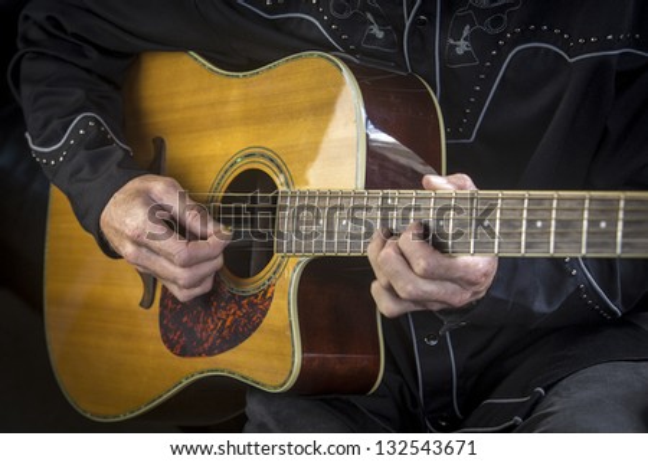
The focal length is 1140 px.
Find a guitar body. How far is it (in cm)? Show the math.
Position in the image: (254, 281)
Edges: (92, 416), (375, 71)
Apparent size = sqrt((375 - 92)**2 + (416 - 71)**2) = 446 px
True size ~ 42.3 cm
Distance = focal length * true size / apparent size = 1140 * 42.3 / 446 = 108.1 cm
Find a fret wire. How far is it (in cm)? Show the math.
Position in the image: (451, 220)
Edges: (448, 252), (454, 190)
Apparent size = sqrt((454 - 448)**2 + (252 - 190)**2) = 62 px
True size ~ 5.1 cm
Distance = focal length * true size / apparent size = 1140 * 5.1 / 62 = 93.8 cm
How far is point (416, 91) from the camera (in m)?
1.046
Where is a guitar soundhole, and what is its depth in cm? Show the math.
Position in the image: (249, 222)
Edges: (245, 278), (252, 170)
Apparent size = sqrt((252 - 245)**2 + (278 - 170)**2) = 108 px
True size ~ 10.2 cm
Distance = focal length * true size / apparent size = 1140 * 10.2 / 108 = 107.7 cm
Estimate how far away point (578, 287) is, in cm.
102.7
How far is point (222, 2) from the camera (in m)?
1.158
